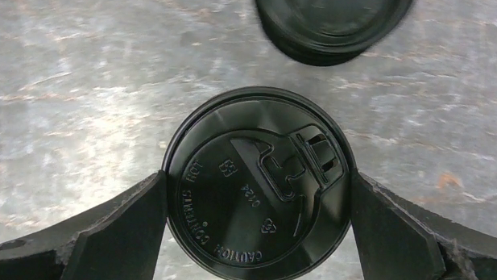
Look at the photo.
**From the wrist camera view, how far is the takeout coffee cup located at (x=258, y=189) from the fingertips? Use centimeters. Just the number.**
0.6

